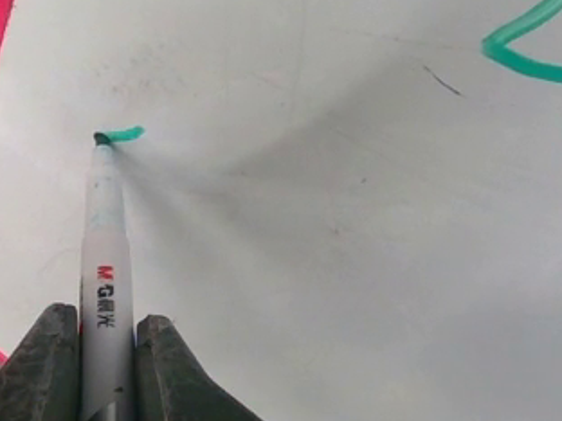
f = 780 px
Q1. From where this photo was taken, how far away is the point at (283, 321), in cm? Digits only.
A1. 19.3

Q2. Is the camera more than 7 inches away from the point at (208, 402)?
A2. No

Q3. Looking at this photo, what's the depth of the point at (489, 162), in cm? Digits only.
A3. 14.6

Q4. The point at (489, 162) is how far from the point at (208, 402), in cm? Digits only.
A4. 7.3

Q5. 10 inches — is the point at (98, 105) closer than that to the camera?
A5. Yes

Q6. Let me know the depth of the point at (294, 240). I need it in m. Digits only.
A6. 0.175

